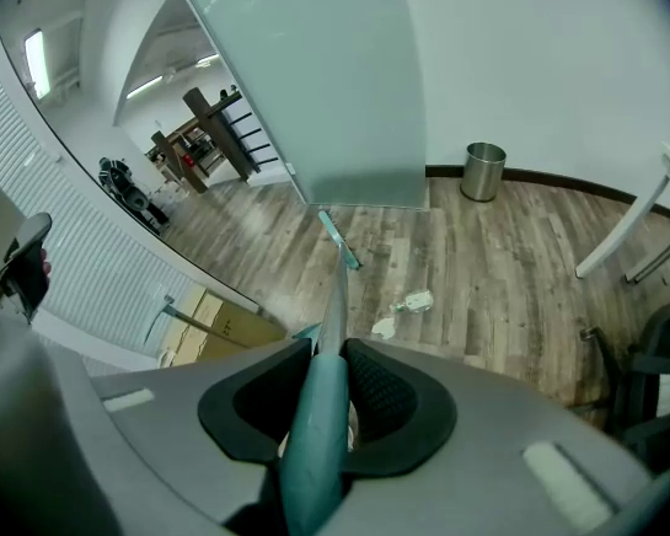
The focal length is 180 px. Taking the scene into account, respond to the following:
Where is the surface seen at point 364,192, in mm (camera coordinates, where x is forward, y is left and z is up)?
(1114, -192, 483)

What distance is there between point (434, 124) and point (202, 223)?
258.0 centimetres

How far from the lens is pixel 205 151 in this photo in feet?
10.86

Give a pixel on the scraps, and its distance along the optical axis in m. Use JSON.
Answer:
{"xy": [416, 301], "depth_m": 0.782}

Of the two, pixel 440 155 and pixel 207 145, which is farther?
pixel 207 145

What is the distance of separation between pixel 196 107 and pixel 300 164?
1.52 metres

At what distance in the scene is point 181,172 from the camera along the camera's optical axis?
231.9 cm

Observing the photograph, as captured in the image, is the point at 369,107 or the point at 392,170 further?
the point at 392,170

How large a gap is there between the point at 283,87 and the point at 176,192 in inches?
154.99

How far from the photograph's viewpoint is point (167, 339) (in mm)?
571

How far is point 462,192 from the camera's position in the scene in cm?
100.4

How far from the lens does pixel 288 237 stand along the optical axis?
1.30 metres

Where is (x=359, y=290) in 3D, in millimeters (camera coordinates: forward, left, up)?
(930, -124, -116)

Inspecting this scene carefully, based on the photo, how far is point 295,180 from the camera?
1232 millimetres

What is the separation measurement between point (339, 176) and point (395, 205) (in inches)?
15.80

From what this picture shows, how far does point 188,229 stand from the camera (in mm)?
2068

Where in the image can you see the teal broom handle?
(315, 441)

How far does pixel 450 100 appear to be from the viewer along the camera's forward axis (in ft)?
2.18

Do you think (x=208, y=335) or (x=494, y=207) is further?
(x=494, y=207)
